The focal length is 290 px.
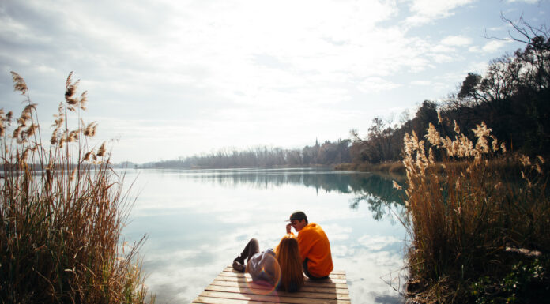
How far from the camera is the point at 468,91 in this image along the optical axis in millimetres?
24484

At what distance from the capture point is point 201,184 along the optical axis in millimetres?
21562

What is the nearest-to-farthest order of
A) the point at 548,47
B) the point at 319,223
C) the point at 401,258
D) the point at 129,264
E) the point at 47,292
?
1. the point at 47,292
2. the point at 129,264
3. the point at 401,258
4. the point at 319,223
5. the point at 548,47

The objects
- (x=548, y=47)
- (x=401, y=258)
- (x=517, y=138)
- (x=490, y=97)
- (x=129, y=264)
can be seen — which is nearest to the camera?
(x=129, y=264)

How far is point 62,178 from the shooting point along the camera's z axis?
2.51 metres

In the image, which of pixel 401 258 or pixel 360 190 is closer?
pixel 401 258

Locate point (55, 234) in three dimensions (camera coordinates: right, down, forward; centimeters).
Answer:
(-167, 62, 219)

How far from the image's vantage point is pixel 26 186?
227cm

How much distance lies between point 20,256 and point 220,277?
2145mm

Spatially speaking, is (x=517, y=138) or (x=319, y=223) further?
(x=517, y=138)

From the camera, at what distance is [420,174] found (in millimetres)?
3611

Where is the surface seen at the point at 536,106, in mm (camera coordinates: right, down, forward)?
(13104, -2253, 14445)

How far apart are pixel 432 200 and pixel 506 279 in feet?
3.57

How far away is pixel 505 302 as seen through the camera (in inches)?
90.2

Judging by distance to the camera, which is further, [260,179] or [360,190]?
[260,179]

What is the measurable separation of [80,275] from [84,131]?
1.37 metres

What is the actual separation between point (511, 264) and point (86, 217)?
377 cm

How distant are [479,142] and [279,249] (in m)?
2.72

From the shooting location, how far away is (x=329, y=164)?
6675cm

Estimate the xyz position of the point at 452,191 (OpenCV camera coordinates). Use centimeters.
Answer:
(200, 45, 325)

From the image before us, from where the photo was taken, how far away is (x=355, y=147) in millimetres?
39469

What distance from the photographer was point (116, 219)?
277 cm

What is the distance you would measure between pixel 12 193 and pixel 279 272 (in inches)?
97.8
